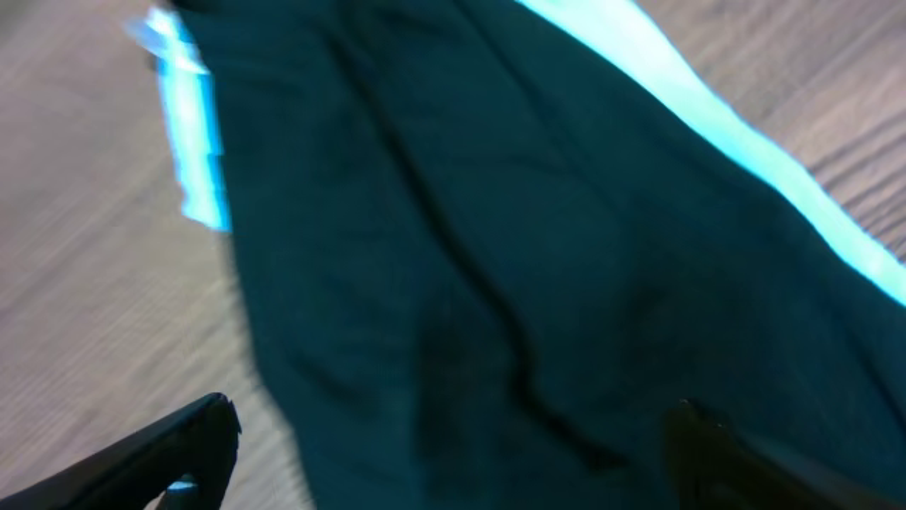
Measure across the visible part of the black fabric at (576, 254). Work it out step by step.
True size: about 25.3 cm
Endpoints: (235, 254), (833, 254)
Size in pixels = 833 - 235 = 598 px
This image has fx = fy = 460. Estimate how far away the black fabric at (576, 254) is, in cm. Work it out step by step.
Distance = focal length * true size / size in pixels = 460 * 25.3 / 598 = 19.5 cm
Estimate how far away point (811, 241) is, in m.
0.173
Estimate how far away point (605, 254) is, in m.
0.182
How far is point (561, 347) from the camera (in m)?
0.183
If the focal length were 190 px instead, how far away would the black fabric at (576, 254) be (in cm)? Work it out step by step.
Distance = focal length * true size / size in pixels = 190 * 25.3 / 598 = 8.0 cm
